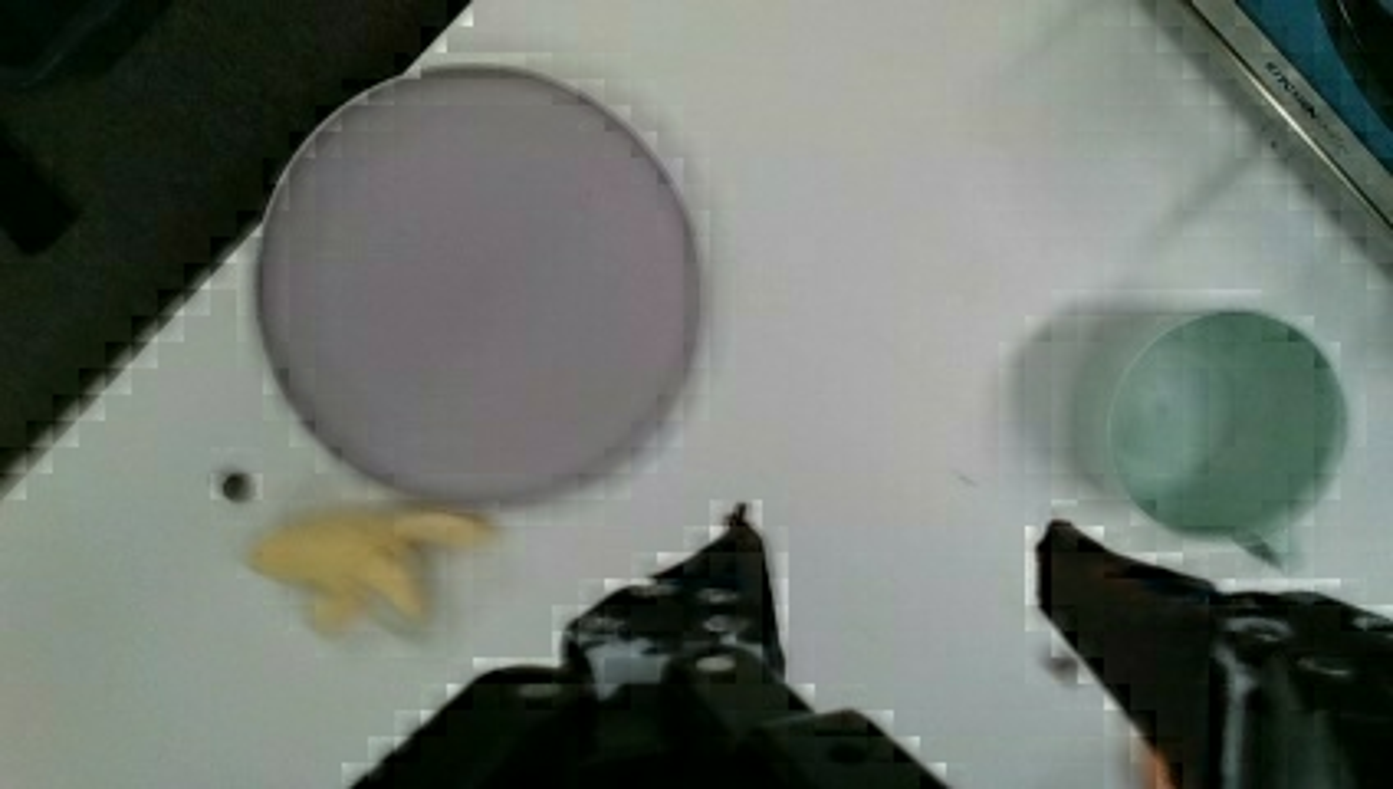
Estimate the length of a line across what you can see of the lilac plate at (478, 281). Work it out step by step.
Real size ≈ 22.2 cm
Opposite edges: (479, 67), (479, 504)
Apparent size = 504 - 67 = 437 px
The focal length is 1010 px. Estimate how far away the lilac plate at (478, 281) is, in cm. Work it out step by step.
Distance from the camera = focal length * real size / apparent size = 1010 * 22.2 / 437 = 51.3 cm
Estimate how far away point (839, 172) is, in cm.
56.1
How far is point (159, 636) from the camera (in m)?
0.541
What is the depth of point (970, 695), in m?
0.557
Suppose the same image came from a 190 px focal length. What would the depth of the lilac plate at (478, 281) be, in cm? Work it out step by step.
Distance from the camera = focal length * real size / apparent size = 190 * 22.2 / 437 = 9.7 cm
